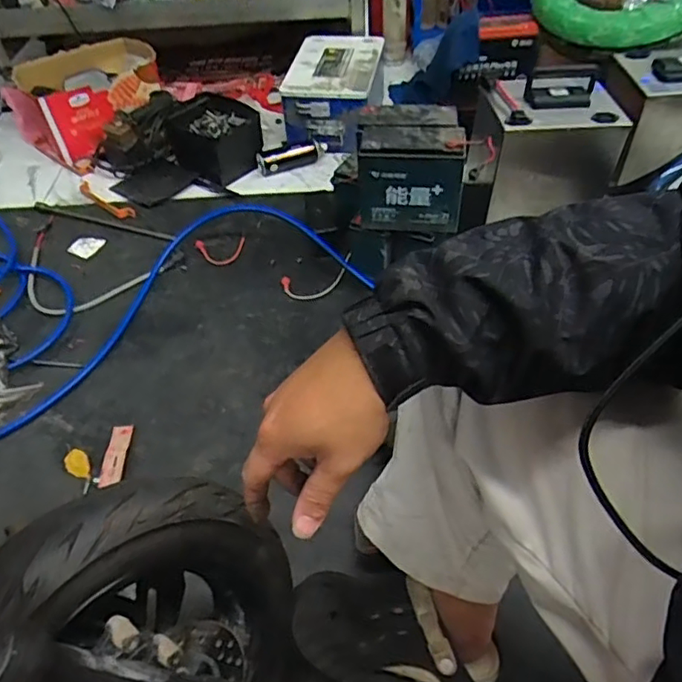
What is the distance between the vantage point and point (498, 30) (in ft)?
4.482

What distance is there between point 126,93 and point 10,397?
1.421 m

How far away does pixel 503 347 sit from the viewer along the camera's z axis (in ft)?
1.196

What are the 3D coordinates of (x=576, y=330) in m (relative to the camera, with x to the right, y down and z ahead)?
(0.147, -0.007, 0.367)

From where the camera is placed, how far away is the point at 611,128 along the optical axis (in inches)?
42.14

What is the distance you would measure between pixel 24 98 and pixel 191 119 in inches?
16.66

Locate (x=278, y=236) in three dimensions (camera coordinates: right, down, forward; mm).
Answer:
(-136, -229, 1289)

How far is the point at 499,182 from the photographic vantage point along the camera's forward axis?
1.199m

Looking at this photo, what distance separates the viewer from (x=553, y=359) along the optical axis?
368 millimetres

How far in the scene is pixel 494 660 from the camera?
705 mm

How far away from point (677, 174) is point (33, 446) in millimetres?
1194

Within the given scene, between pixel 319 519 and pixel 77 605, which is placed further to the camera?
pixel 77 605

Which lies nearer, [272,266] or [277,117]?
[272,266]

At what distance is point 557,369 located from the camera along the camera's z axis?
1.221ft

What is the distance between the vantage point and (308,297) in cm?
123.1

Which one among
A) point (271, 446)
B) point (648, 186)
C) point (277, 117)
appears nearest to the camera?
point (271, 446)

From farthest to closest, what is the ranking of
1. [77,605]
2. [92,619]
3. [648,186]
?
[648,186]
[92,619]
[77,605]

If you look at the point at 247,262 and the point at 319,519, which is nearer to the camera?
the point at 319,519

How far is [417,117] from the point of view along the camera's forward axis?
3.370 feet

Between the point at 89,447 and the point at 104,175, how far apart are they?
0.813 m

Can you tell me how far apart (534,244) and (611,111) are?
80.6 centimetres

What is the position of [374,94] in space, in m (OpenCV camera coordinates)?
(0.091, -0.664, 1.582)

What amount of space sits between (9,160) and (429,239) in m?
1.209
